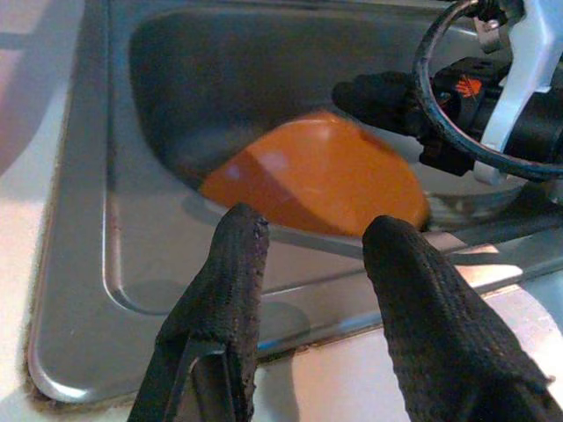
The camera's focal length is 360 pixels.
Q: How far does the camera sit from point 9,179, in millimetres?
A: 146mm
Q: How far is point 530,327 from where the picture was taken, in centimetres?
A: 12.7cm
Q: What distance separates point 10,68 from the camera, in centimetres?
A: 20.9cm
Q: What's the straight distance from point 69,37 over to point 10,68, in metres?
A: 0.057m
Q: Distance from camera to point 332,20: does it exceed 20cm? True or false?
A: true
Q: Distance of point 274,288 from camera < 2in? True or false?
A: false
